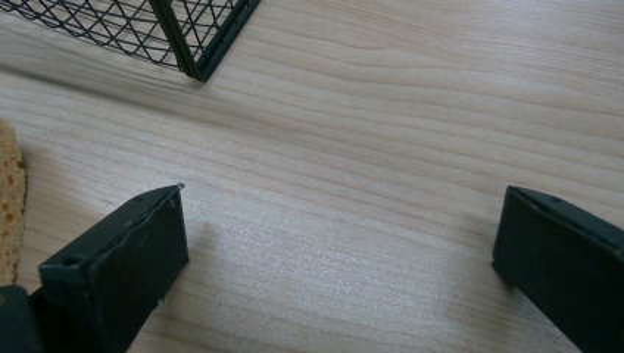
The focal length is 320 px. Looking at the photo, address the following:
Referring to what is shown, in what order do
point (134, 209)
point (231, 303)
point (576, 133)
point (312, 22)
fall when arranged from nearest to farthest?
point (134, 209)
point (231, 303)
point (576, 133)
point (312, 22)

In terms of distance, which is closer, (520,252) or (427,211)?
(520,252)

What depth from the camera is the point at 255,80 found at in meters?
0.13

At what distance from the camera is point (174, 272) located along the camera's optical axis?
0.08m

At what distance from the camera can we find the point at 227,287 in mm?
92

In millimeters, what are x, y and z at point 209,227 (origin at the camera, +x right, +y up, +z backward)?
(-32, -16, -100)

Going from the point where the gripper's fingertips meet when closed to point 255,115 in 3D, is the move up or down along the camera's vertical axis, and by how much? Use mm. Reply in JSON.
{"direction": "up", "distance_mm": 29}

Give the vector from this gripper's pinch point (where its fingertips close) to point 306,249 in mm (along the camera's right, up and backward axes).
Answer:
(-10, -16, 15)

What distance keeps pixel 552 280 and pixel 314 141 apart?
0.251ft

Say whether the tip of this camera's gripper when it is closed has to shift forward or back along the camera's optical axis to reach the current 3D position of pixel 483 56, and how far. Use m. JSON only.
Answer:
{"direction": "forward", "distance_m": 0.020}

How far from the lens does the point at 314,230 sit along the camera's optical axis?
0.327ft

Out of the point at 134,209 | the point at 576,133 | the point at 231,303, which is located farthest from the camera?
the point at 576,133

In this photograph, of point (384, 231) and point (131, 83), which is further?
point (131, 83)

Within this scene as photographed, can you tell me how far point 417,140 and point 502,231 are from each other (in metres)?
0.04

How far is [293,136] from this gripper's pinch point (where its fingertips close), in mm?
26

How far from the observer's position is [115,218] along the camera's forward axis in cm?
6.5

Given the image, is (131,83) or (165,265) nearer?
(165,265)

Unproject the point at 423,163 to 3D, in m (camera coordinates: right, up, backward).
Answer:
(0.038, 0.004, -0.110)

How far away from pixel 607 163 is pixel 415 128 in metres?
0.07

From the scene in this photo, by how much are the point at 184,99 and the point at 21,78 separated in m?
0.07

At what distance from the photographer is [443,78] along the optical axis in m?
0.13

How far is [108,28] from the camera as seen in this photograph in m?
0.14

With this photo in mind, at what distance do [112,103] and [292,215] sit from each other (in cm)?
8.4

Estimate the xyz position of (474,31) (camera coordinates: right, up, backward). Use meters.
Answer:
(0.071, 0.063, -0.139)

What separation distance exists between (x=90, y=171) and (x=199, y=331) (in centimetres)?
6.7

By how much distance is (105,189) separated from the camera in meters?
0.11

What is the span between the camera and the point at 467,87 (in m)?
0.12
